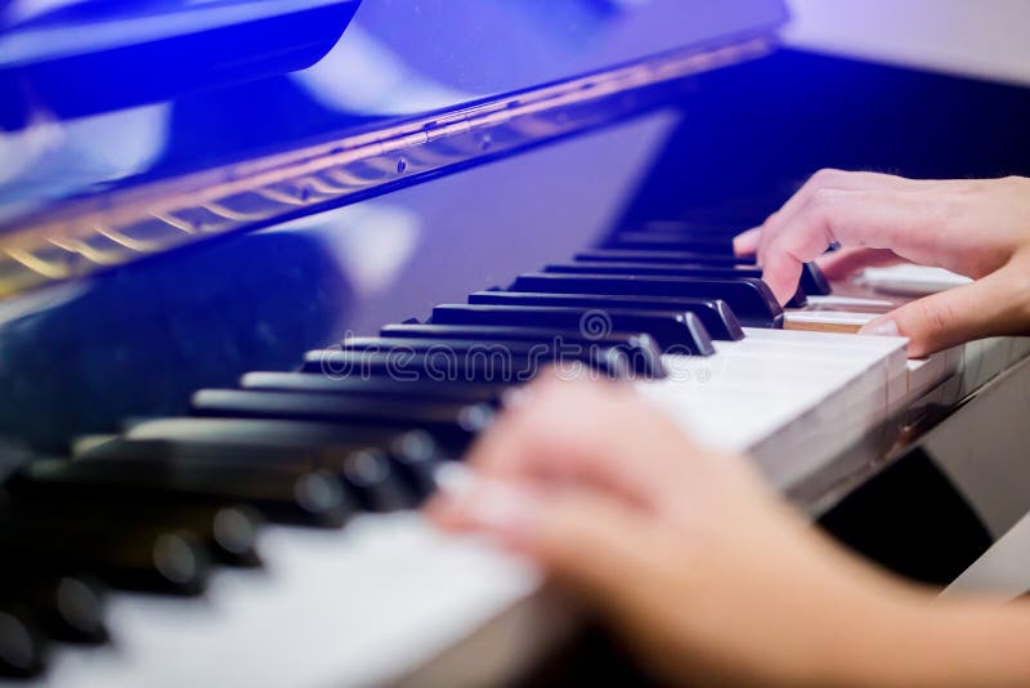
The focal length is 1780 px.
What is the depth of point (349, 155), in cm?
54.9
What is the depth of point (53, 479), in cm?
43.2
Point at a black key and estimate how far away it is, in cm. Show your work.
Position in the image: (290, 459)
Opposite edges: (84, 454), (439, 459)
Size in pixels = √((439 − 84)² + (459 − 454)²) = 355 px
True size ≈ 8.3 cm
Depth = focal length × true size / size in pixels = 1780 × 8.3 / 355 = 41.6 cm
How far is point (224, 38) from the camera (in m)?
0.540
